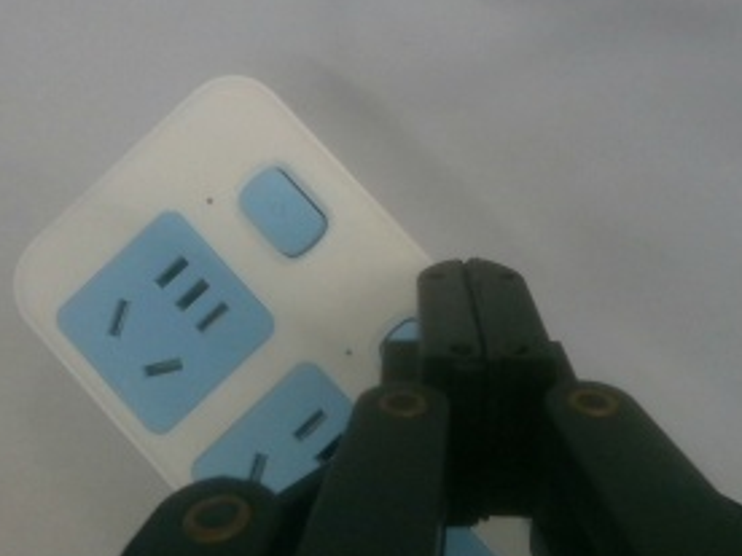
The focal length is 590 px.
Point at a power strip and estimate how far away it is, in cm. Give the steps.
Location: (213, 283)
Endpoints: (109, 415), (356, 184)
Apparent size = √((356 - 109)² + (415 - 184)²) = 338 px
Real size ≈ 6.9 cm
Depth = focal length × real size / apparent size = 590 × 6.9 / 338 = 12.0 cm
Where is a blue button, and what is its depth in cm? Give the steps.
Location: (278, 205)
Endpoints: (253, 178), (312, 245)
Apparent size = √((312 - 253)² + (245 - 178)²) = 89 px
Real size ≈ 1.8 cm
Depth = focal length × real size / apparent size = 590 × 1.8 / 89 = 11.9 cm
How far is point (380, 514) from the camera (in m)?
0.053
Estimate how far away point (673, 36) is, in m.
0.149
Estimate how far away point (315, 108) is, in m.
0.151
